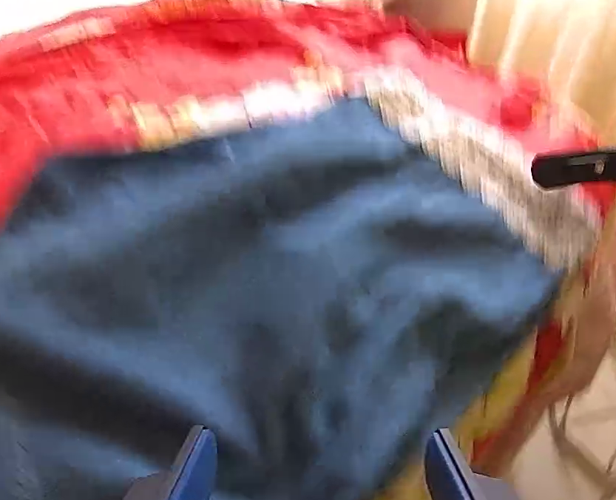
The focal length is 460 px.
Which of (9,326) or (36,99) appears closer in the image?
(9,326)

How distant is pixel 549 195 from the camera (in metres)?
0.279

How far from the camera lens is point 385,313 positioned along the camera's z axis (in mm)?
196

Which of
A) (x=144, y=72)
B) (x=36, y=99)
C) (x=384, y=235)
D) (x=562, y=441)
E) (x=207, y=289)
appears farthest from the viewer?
(x=562, y=441)

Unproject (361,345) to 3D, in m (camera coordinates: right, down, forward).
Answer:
(0.022, 0.040, 0.187)

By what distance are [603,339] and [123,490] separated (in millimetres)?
373

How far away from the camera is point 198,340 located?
17.2 centimetres

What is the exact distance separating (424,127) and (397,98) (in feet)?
0.130

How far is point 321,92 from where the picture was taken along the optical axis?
359 mm

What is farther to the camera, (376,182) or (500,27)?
(500,27)

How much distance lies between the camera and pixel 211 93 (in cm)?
34.3

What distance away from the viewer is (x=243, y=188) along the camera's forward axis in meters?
0.220

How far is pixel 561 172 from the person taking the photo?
21.7cm

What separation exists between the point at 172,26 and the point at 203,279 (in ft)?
1.369

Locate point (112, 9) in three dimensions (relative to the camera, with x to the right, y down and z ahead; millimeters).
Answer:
(-293, -378, 579)

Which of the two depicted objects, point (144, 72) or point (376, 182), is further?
point (144, 72)

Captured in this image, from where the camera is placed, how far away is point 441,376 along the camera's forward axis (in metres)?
0.189

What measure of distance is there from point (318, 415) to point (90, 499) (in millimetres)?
91

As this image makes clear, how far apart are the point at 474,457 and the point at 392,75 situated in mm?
300

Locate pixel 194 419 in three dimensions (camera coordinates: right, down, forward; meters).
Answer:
(-0.041, 0.059, 0.149)

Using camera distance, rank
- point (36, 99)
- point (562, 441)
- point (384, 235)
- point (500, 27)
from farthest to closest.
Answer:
point (500, 27) → point (562, 441) → point (36, 99) → point (384, 235)

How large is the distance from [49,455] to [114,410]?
30 millimetres

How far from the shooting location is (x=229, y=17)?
0.484 metres
